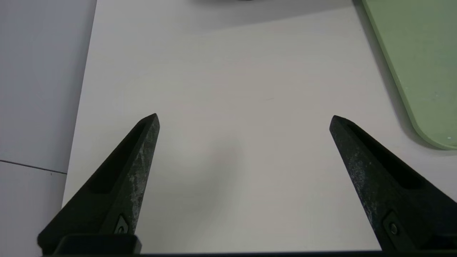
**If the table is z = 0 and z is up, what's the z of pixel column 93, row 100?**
0.0 cm

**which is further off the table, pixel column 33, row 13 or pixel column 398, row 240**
pixel column 398, row 240

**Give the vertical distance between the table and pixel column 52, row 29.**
5.6 cm

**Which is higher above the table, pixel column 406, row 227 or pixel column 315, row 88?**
pixel column 406, row 227

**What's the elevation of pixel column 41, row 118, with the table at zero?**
3.7 cm

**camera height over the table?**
26.6 cm

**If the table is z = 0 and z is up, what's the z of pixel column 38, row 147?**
3.3 cm

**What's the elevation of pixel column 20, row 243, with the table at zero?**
2.4 cm

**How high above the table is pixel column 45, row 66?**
5.1 cm

